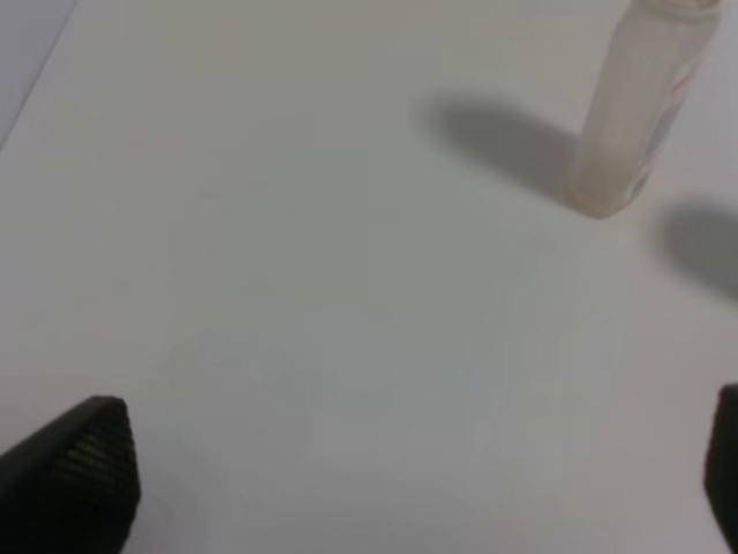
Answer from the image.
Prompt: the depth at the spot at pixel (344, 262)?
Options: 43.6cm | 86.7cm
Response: 43.6cm

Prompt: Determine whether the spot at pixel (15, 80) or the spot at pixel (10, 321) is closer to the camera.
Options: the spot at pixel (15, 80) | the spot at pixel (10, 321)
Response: the spot at pixel (10, 321)

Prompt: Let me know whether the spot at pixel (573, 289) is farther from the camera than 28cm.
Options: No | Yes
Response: Yes

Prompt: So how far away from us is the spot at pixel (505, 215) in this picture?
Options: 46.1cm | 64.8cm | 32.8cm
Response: 46.1cm

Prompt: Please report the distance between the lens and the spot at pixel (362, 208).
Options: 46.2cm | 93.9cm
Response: 46.2cm

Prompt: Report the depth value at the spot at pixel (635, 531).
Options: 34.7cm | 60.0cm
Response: 34.7cm

